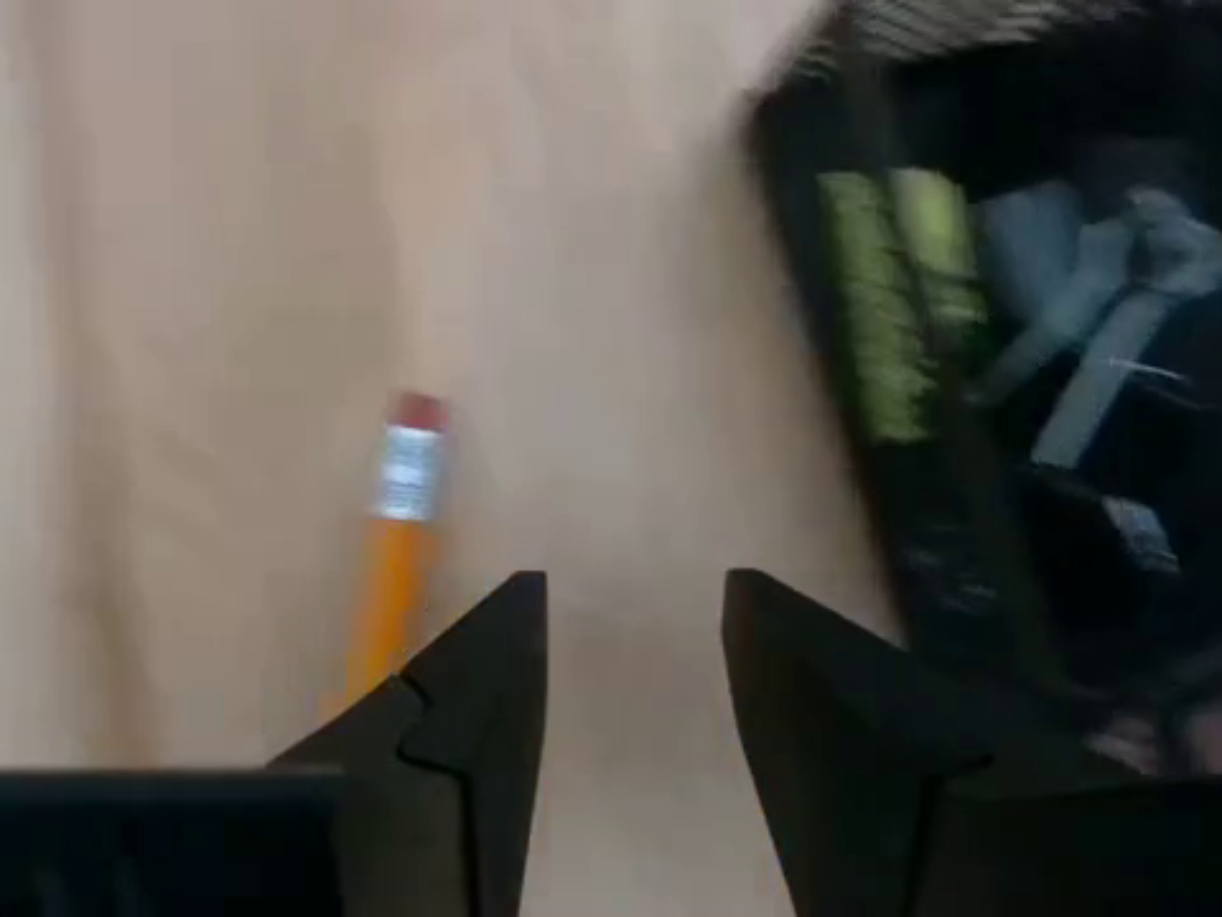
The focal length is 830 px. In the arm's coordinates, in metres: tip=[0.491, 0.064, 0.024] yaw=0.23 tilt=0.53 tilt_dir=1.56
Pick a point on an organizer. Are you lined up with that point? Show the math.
Organizer: at (1060, 383)
Where the gripper would land: (591, 601)
Gap right in the picture ≈ 0.069 m
Gap up in the picture ≈ 0.034 m
Picture right, in the arm's axes = (cos(yaw), sin(yaw)) = (cos(0.23), sin(0.23)) = (0.974, 0.228)
Picture up, in the arm's axes = (-sin(yaw), cos(yaw)) = (-0.228, 0.974)
Move = gap right · picture right + gap up · picture up = 0.069 · (0.974, 0.228) + 0.034 · (-0.228, 0.974) = (0.059, 0.049) m
Target = tip + move = (0.491, 0.064) + (0.059, 0.049) = (0.550, 0.113) m
Length of the move = √(0.059² + 0.049²) = 0.077 m
Lined up (within 0.02 m)? 0.077 ≥ 0.02, so no
